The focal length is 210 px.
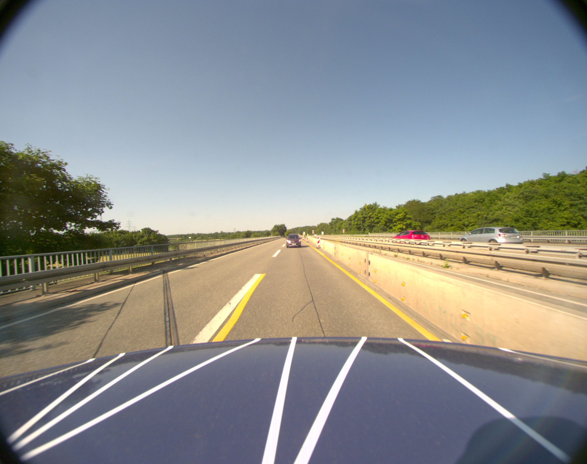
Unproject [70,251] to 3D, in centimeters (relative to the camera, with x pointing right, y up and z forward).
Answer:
(-937, -74, 862)

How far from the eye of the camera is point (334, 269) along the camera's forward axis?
9.45m

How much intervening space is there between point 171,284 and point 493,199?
5914cm

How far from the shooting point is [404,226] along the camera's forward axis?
5301 cm

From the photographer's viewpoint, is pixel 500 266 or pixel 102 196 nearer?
pixel 500 266

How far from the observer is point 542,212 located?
3137cm

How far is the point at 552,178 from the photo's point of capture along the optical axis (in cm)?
3903

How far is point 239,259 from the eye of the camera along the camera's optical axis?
1362cm

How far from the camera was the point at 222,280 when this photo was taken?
7571mm

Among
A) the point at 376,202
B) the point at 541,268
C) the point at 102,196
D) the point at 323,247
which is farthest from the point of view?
the point at 376,202

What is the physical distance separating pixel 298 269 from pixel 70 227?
429 inches

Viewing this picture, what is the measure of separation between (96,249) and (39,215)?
7.93ft

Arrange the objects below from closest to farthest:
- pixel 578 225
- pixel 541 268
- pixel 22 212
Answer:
1. pixel 541 268
2. pixel 22 212
3. pixel 578 225

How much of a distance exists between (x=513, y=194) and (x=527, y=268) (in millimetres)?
47002

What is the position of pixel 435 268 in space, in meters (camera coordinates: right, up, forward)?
(6.07, -1.47, 8.87)

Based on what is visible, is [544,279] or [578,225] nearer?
[544,279]

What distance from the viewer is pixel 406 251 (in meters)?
12.1

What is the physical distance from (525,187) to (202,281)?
56.4 m

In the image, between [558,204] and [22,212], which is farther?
[558,204]

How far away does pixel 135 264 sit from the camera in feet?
25.8

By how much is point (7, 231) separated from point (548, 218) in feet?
172

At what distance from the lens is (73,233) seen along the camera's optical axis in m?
10.1

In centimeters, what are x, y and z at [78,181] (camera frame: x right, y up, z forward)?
(-1033, 253, 987)
